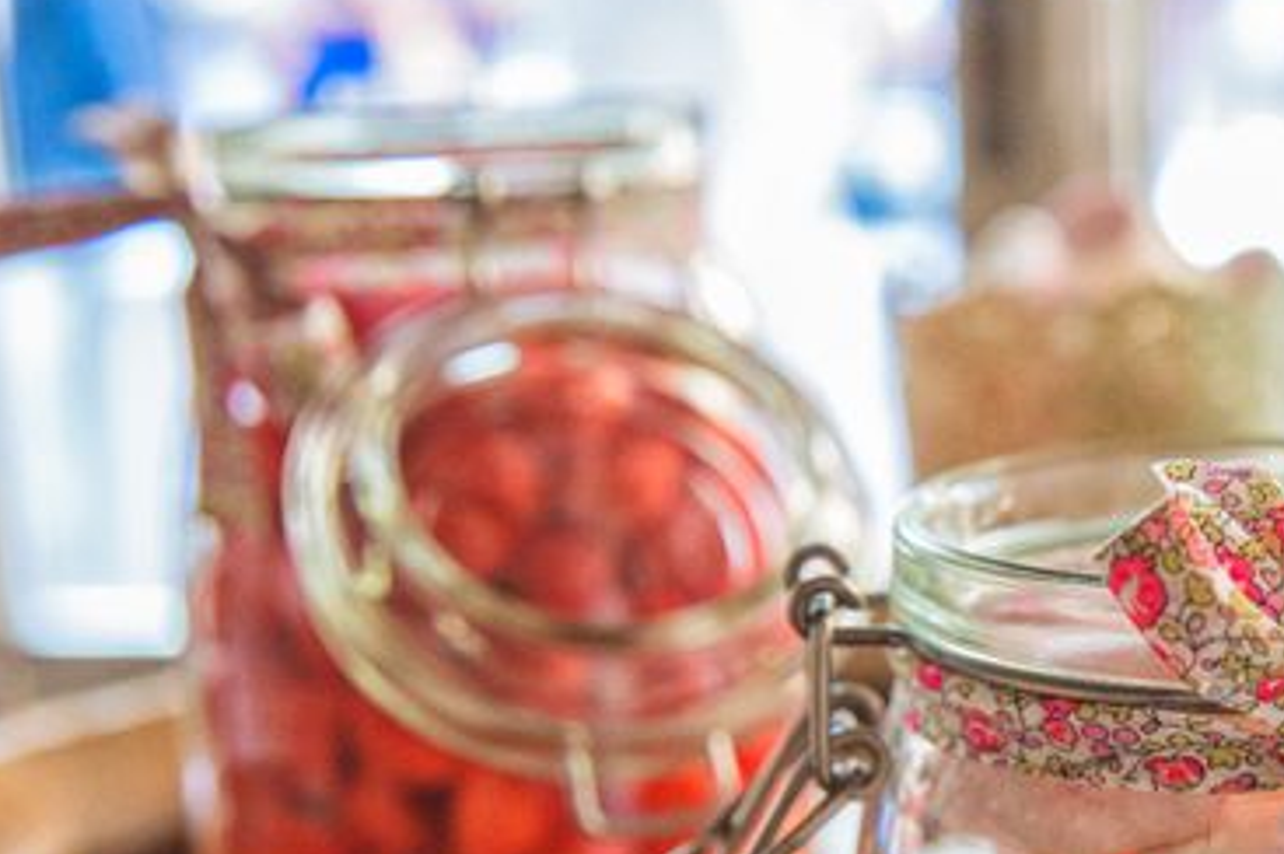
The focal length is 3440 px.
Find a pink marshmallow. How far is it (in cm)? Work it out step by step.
Location: (1065, 813)
Edge pixels: (935, 799), (1208, 827)
Size in the image = sqrt((1208 - 935)^2 + (827 - 799)^2) = 274 px
Physical size: about 3.4 cm
Distance = focal length * physical size / size in the image = 3440 * 3.4 / 274 = 42.7 cm
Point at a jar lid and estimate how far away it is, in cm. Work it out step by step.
Location: (565, 533)
Edge pixels: (285, 491), (851, 540)
Size in the image = sqrt((851 - 285)^2 + (540 - 491)^2) = 568 px
Physical size: about 9.0 cm
Distance = focal length * physical size / size in the image = 3440 * 9.0 / 568 = 54.5 cm
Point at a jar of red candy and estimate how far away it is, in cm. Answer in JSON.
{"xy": [477, 596], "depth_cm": 53.1}
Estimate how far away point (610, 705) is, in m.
0.538
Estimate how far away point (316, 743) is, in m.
0.555
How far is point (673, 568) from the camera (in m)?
0.554
